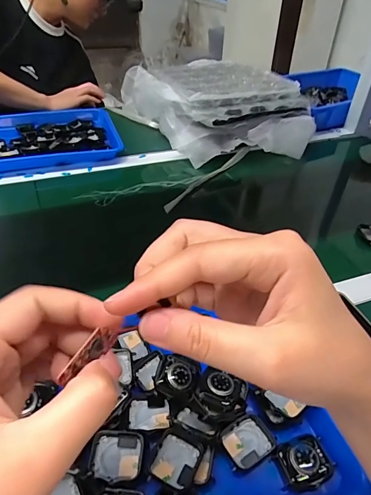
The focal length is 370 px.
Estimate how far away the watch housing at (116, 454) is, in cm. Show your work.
Edges: (89, 457), (142, 457)
Real span ≈ 4.2 cm
Span in the image = 142 - 89 = 53 px
Distance = focal length · real span / span in the image = 370 · 4.2 / 53 = 29.3 cm
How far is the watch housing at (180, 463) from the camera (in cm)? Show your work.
Edges: (187, 433), (166, 485)
Real span ≈ 4.6 cm
Span in the image = √((187 - 166)² + (485 - 433)²) = 56 px
Distance = focal length · real span / span in the image = 370 · 4.6 / 56 = 30.4 cm
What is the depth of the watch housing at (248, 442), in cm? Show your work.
Edges: (234, 422), (260, 461)
Real span ≈ 4.1 cm
Span in the image = √((260 - 234)² + (461 - 422)²) = 47 px
Distance = focal length · real span / span in the image = 370 · 4.1 / 47 = 32.3 cm
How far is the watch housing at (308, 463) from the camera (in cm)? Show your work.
Edges: (293, 439), (317, 488)
Real span ≈ 4.5 cm
Span in the image = √((317 - 293)² + (488 - 439)²) = 55 px
Distance = focal length · real span / span in the image = 370 · 4.5 / 55 = 30.3 cm
